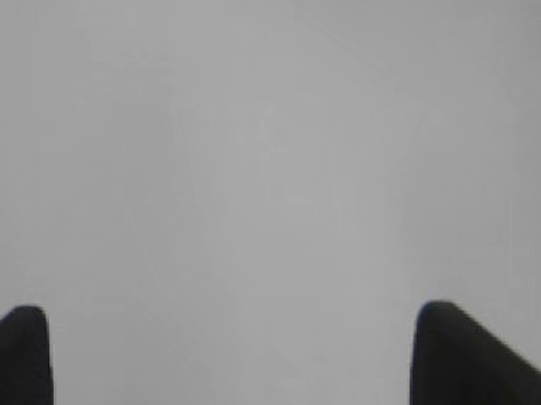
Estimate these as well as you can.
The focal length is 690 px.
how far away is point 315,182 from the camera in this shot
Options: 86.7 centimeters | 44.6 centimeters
44.6 centimeters

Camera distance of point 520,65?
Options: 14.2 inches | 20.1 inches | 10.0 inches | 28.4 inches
20.1 inches

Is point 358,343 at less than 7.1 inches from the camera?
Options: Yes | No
No

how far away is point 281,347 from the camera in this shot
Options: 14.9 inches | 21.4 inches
14.9 inches

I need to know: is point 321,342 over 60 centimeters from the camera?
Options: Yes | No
No

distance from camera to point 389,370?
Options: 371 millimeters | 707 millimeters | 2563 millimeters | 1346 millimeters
371 millimeters

